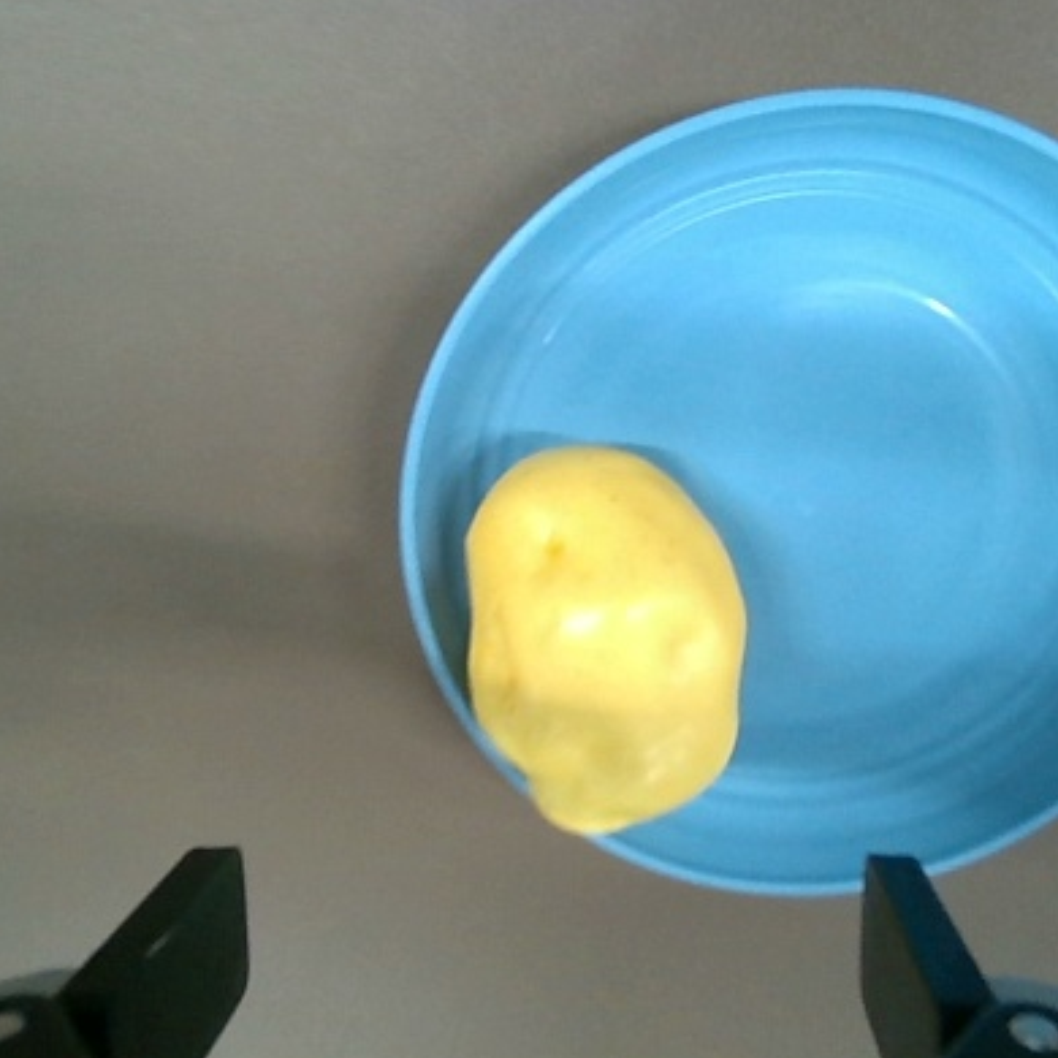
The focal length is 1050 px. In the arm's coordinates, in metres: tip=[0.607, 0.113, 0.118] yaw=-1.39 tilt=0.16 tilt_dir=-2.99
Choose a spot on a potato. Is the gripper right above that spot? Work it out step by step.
Potato: pixel (603, 633)
Going straight down, the gripper lands at: (581, 687)
Gap right in the picture ≈ 0.005 m
Gap up in the picture ≈ 0.012 m
Picture right, in the arm's axes = (cos(yaw), sin(yaw)) = (cos(-1.39), sin(-1.39)) = (0.180, -0.984)
Picture up, in the arm's axes = (-sin(yaw), cos(yaw)) = (0.984, 0.180)
Move = gap right * picture right + gap up * picture up = 0.005 * (0.180, -0.984) + 0.012 * (0.984, 0.180) = (0.013, -0.003) m
Target = tip + move = (0.607, 0.113) + (0.013, -0.003) = (0.620, 0.110) m
Distance to move = sqrt(0.013^2 + (-0.003)^2) = 0.013 m
Lined up (within 0.02 m)? 0.013 < 0.02, so yes
